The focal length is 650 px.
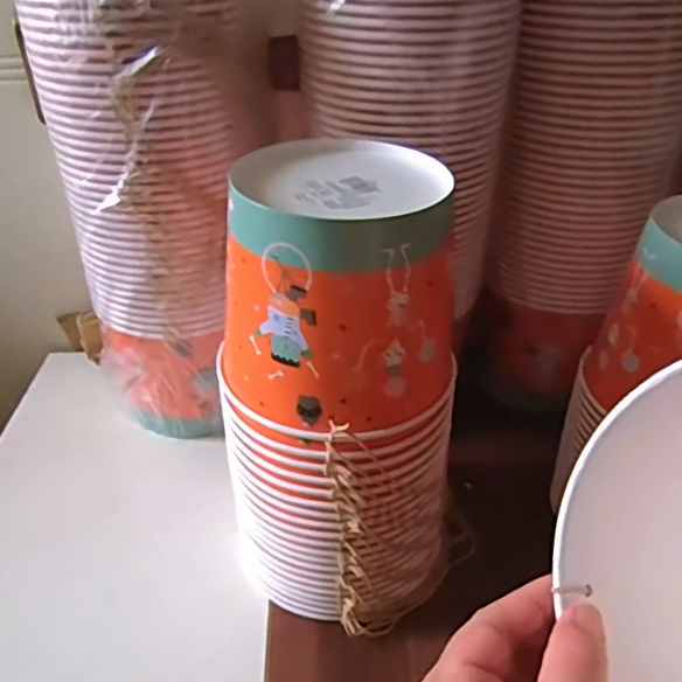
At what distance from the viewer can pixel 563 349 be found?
0.64 metres

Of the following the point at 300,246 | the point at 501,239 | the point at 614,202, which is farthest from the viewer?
the point at 501,239

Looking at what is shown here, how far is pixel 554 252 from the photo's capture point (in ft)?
1.92

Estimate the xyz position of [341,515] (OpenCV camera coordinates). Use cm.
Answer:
(0.0, 11.3, 42.4)

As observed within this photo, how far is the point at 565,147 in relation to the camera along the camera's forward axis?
21.09 inches

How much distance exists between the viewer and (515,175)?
0.56 metres

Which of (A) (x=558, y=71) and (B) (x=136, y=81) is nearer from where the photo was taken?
(B) (x=136, y=81)

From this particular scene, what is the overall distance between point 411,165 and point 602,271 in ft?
0.83

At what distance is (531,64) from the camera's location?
51.6 cm

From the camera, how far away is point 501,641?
25.5cm

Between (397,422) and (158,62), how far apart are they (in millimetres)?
293

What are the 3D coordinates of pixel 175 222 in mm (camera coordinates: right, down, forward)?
(-130, -93, 513)

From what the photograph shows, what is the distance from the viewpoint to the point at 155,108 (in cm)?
46.6

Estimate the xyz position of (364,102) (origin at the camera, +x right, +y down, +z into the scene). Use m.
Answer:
(0.017, -0.173, 0.473)

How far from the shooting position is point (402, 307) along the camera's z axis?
36.2 cm

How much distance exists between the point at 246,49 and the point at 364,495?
340 mm

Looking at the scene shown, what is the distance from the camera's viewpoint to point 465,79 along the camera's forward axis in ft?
1.52

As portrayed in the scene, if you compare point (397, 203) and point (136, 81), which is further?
point (136, 81)

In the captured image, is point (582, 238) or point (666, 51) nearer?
point (666, 51)

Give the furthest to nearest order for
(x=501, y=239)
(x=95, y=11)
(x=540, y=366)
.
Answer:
1. (x=540, y=366)
2. (x=501, y=239)
3. (x=95, y=11)

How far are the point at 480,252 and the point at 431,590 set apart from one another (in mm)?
286

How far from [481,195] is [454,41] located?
13.1 cm

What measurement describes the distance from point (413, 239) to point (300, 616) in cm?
30.5
